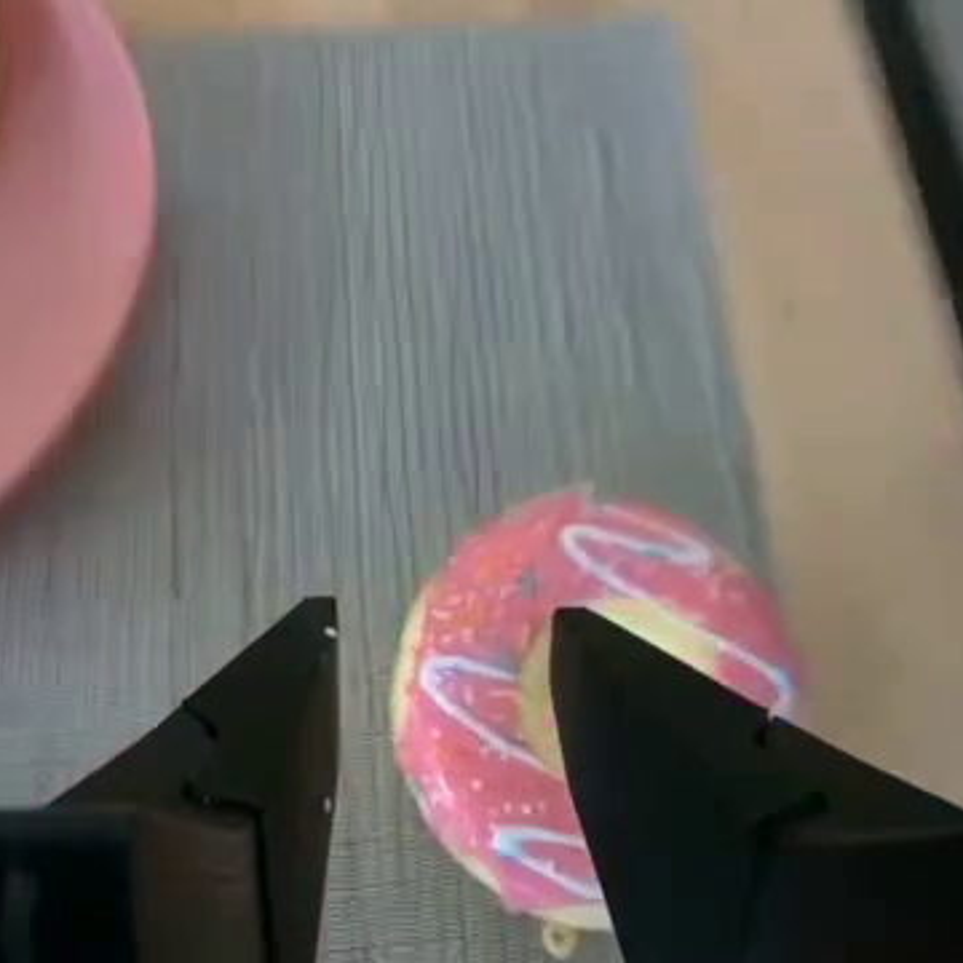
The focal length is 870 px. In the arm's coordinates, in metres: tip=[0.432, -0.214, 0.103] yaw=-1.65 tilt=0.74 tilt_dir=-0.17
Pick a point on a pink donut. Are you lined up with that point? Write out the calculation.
Pink donut: pixel (477, 702)
Going straight down, the gripper lands at: (401, 716)
Error right in the picture ≈ 0.015 m
Error up in the picture ≈ 0.002 m
Picture right, in the arm's axes = (cos(yaw), sin(yaw)) = (cos(-1.65), sin(-1.65)) = (-0.079, -0.997)
Picture up, in the arm's axes = (-sin(yaw), cos(yaw)) = (0.997, -0.079)
Move = error right * picture right + error up * picture up = 0.015 * (-0.079, -0.997) + 0.002 * (0.997, -0.079) = (0.001, -0.015) m
Goal = tip + move = (0.432, -0.214) + (0.001, -0.015) = (0.433, -0.229) m
Distance to move = sqrt(0.001^2 + (-0.015)^2) = 0.015 m
Lined up (within 0.02 m)? 0.015 < 0.02, so yes
